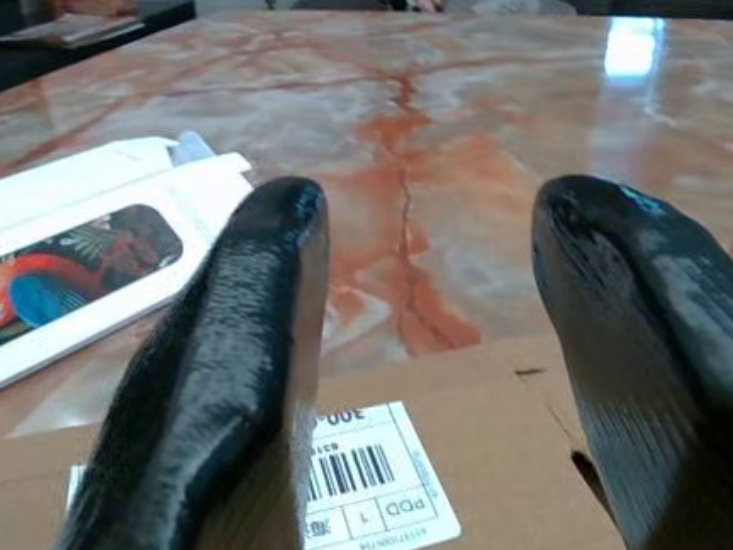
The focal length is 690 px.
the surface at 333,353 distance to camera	26.2 cm.
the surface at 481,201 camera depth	36.9 cm.
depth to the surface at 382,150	44.1 cm.
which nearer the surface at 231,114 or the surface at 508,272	The surface at 508,272.
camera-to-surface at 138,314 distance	28.4 cm.
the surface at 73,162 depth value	33.5 cm.
